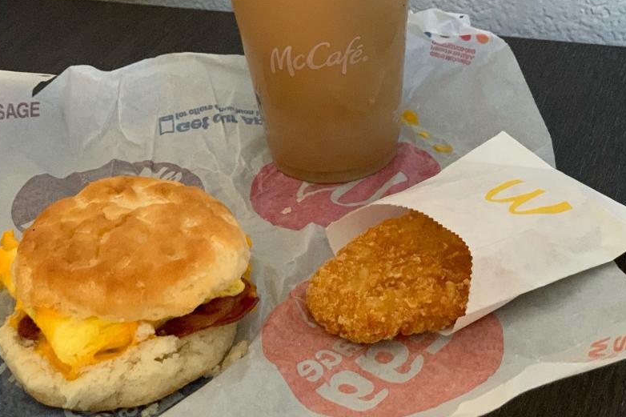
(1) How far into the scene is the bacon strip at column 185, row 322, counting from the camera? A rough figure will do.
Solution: About 18 inches.
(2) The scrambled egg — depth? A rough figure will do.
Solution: About 17 inches.
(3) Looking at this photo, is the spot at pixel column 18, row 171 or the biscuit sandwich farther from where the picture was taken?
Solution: The spot at pixel column 18, row 171.
